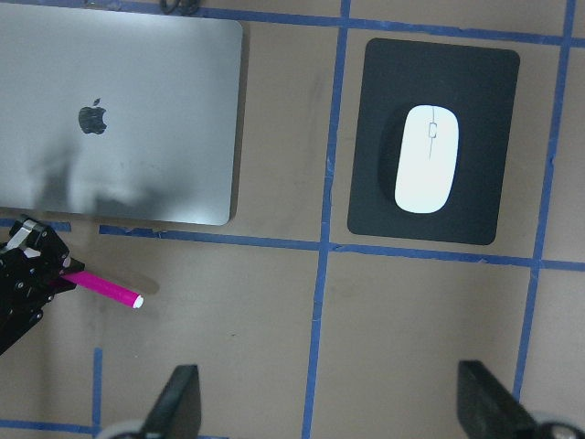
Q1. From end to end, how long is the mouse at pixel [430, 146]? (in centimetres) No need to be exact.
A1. ~11 cm

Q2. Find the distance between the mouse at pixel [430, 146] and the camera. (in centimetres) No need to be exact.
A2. ~44 cm

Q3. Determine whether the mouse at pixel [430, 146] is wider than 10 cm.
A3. No

